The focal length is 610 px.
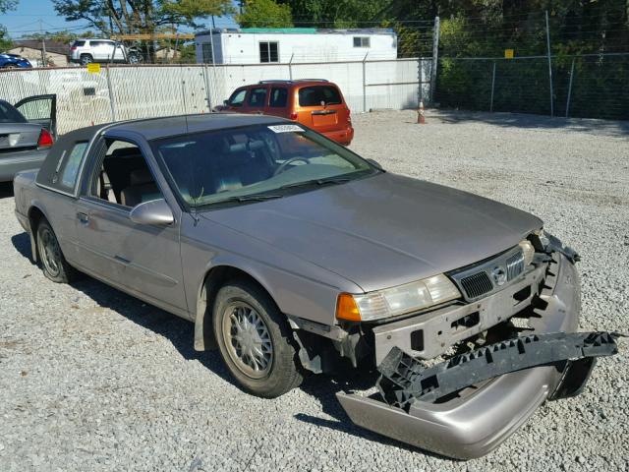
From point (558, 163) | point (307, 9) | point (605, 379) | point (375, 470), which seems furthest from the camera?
point (307, 9)

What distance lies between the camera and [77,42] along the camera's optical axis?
39219 mm

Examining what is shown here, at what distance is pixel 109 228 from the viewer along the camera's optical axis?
14.5 feet

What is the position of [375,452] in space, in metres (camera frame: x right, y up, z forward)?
(0.30, -1.07, 3.00)

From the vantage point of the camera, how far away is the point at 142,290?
4.25 metres

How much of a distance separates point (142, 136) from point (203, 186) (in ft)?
2.28

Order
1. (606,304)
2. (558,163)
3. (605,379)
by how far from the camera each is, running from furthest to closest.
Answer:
(558,163) > (606,304) > (605,379)

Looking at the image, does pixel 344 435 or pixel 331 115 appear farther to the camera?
pixel 331 115

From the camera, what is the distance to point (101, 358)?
13.8 feet

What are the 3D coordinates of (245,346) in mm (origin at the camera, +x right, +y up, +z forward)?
(-401, -640, 3525)

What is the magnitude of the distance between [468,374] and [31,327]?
11.6 ft

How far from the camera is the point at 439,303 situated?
117 inches

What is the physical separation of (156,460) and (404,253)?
1.63 metres

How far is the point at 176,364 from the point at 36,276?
272 centimetres

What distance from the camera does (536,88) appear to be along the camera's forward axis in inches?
831

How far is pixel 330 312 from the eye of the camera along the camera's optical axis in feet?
9.62

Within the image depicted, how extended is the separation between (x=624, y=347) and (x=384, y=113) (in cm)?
2087

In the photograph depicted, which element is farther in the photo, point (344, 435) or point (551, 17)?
point (551, 17)

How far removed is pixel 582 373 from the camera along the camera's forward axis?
9.93ft

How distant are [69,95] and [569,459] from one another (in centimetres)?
1982

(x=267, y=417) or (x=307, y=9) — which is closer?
(x=267, y=417)

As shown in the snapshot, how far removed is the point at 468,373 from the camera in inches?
109

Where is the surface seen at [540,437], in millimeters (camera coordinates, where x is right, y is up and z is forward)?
(1136, -1013, 3066)
